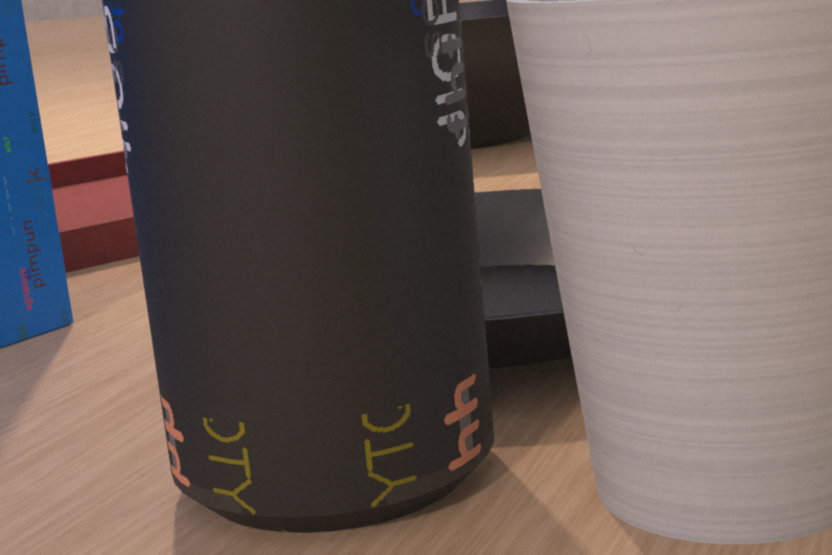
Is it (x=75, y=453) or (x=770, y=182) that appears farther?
(x=75, y=453)

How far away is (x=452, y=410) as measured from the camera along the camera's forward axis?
238 mm

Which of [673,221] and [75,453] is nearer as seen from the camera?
[673,221]

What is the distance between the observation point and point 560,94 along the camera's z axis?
0.207 metres

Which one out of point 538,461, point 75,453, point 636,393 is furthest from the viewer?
point 75,453

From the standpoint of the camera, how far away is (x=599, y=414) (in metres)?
0.228

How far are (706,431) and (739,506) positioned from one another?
15 millimetres

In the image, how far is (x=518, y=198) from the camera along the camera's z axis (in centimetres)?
42.7

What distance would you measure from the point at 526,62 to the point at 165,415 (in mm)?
97

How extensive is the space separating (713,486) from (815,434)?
0.019m

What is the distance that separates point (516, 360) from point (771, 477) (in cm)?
11.0

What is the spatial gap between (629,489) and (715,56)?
7.9 cm

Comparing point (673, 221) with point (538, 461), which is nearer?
point (673, 221)

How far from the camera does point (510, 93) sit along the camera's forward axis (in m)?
0.625

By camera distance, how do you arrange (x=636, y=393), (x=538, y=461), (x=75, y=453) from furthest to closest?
(x=75, y=453)
(x=538, y=461)
(x=636, y=393)

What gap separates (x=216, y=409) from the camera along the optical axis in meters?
0.231

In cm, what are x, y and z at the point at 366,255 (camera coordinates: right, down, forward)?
(-0.9, -0.4, 22.2)

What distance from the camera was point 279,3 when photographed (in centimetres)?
20.9

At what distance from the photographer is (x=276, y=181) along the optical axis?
0.216 m

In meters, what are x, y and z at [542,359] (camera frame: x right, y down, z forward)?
(0.032, 0.020, 0.320)

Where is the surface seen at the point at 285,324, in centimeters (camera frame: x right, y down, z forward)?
(-2.3, 0.8, 22.2)

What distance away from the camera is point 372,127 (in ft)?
0.715

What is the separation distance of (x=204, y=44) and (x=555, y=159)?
61mm
